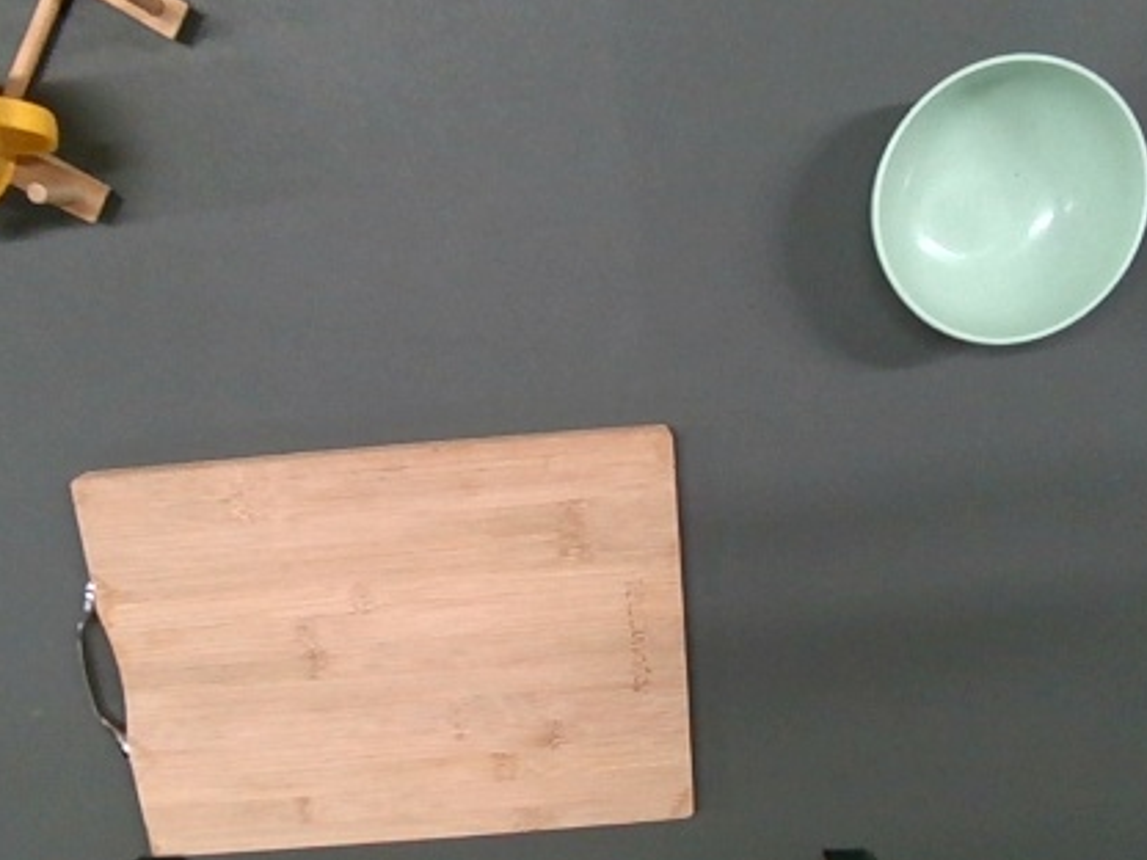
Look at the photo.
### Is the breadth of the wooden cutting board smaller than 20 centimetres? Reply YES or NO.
NO

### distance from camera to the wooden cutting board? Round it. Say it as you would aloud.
sixty-one centimetres

